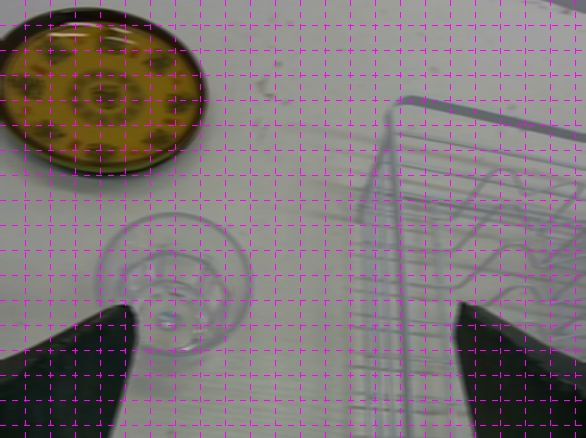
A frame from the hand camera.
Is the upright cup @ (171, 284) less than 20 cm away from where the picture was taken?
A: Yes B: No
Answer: B
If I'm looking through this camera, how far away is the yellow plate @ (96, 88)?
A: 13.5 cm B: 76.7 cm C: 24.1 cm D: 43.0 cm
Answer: D
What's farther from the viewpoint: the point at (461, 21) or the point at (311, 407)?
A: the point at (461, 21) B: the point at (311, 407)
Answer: A
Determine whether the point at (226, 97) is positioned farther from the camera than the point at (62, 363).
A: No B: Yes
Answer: B
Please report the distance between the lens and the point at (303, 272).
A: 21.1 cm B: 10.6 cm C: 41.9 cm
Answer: C
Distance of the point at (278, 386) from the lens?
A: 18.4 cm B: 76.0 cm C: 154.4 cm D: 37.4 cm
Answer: D
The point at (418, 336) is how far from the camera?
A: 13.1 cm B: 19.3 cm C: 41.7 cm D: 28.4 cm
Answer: C
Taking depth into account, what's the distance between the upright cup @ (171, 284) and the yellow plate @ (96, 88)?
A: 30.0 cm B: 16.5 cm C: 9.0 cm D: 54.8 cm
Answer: B
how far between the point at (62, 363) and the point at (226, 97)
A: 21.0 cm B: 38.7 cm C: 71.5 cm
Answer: B
